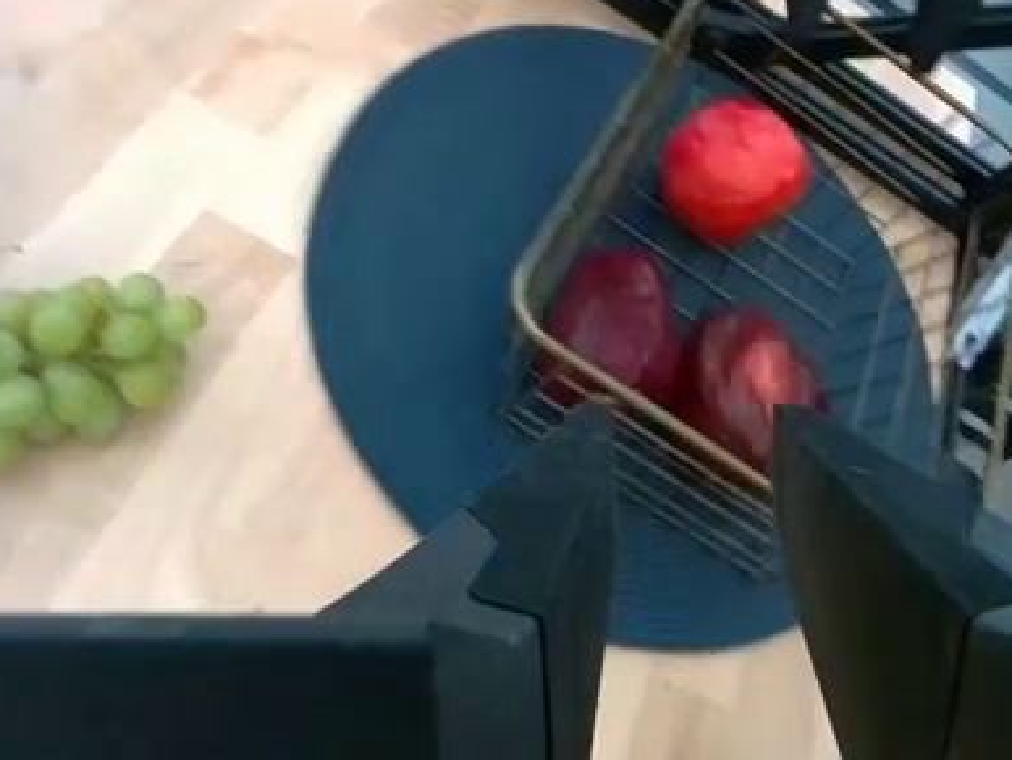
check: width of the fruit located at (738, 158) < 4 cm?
No

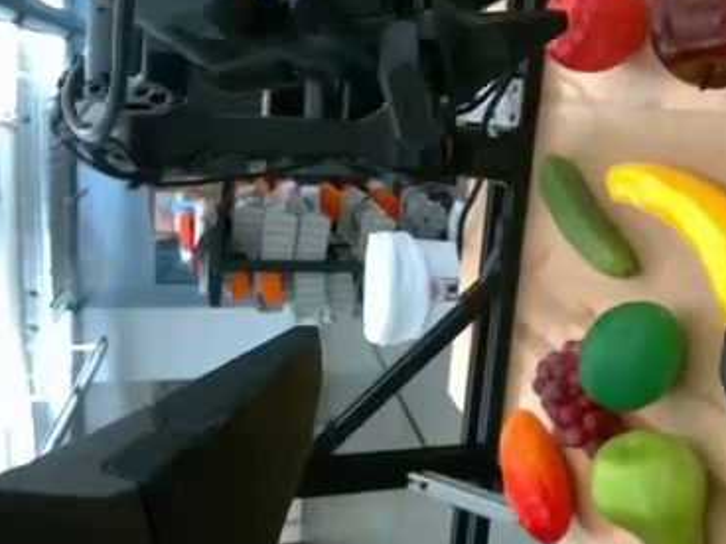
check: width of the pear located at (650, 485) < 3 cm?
No

